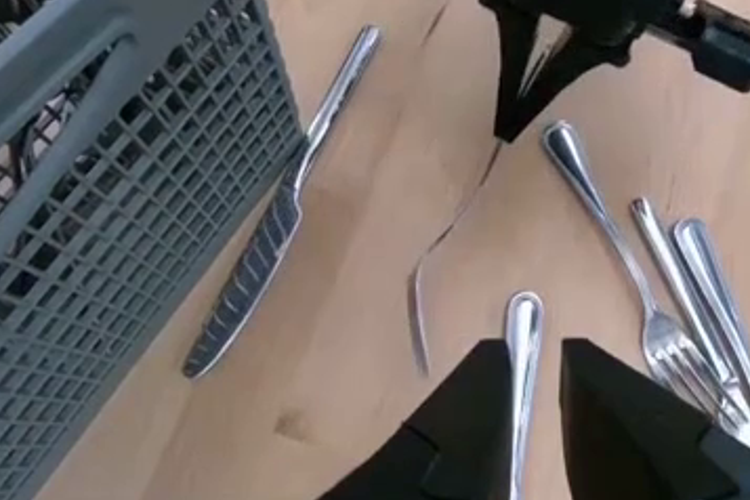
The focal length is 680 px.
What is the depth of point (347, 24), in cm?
40.8
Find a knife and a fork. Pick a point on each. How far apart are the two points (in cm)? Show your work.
Knife: pixel (286, 202), depth ~ 37.3 cm
Fork: pixel (417, 305), depth ~ 36.5 cm
Gap in the image plane ~ 9.1 cm
Depth gap = 37.3 - 36.5 = 0.8 cm
Total distance = sqrt(gap in the image plane**2 + depth gap**2) = sqrt(9.1**2 + 0.8**2) = 9.1 cm
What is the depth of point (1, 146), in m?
0.18
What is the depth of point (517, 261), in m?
0.38
